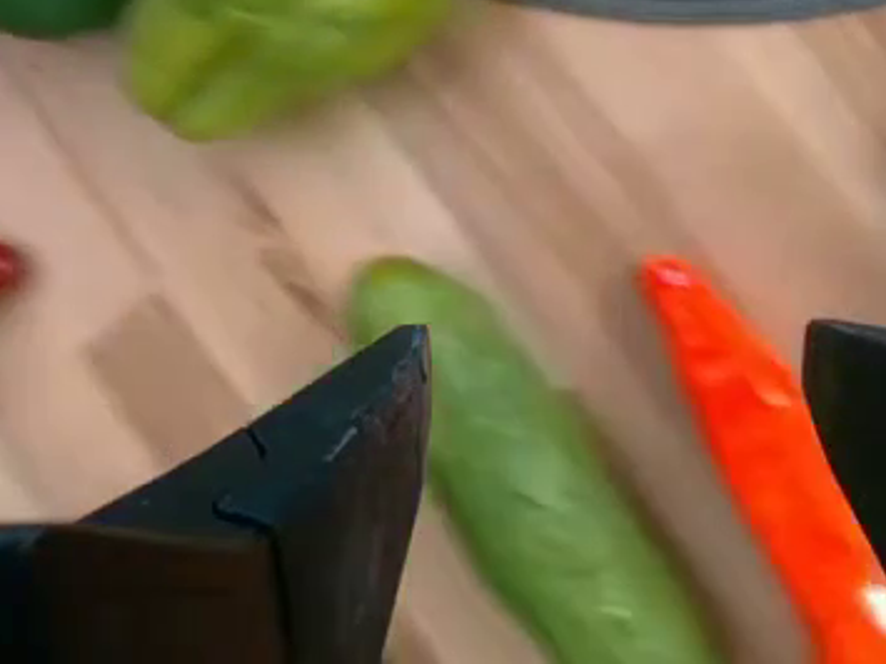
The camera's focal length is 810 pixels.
Looking from the camera, where would a wedge on the cucumber near (x=512, y=473) stop it from drifting sideways into the orange chilli near (x=769, y=445), right or left?
right
In an unmirrored copy of the camera image, which side of the orange chilli near (x=769, y=445) would the cucumber near (x=512, y=473) appear on: left or right?
left
